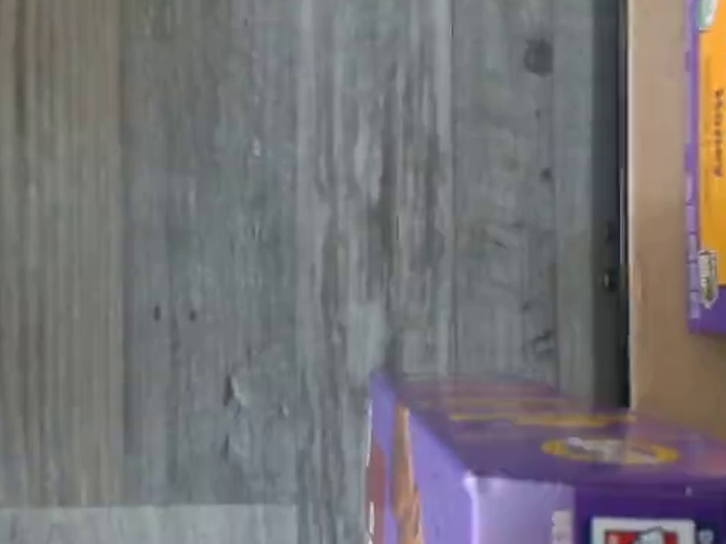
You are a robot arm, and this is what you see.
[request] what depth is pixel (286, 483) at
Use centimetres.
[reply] 41.8 cm
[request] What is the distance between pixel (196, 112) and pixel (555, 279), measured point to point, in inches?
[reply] 7.3 in
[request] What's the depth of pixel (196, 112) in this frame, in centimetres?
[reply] 42.4 cm
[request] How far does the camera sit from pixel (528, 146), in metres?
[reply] 0.424 m
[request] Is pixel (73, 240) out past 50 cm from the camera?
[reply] no
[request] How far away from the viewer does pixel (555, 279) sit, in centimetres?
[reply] 42.2 cm
